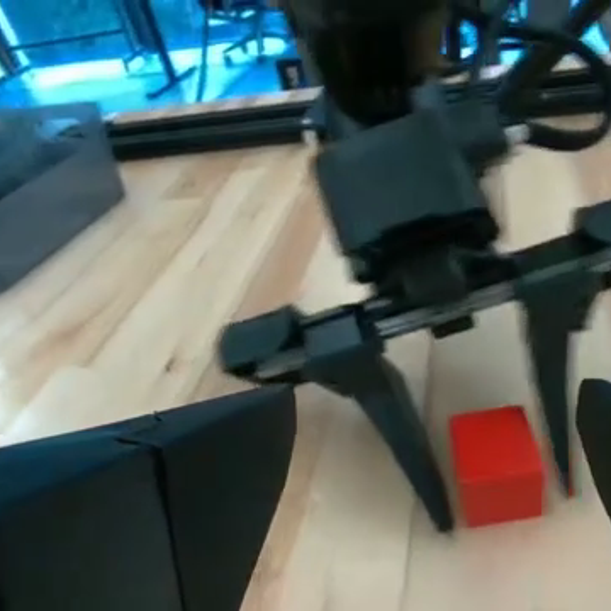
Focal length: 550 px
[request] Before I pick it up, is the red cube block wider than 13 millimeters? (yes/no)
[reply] yes
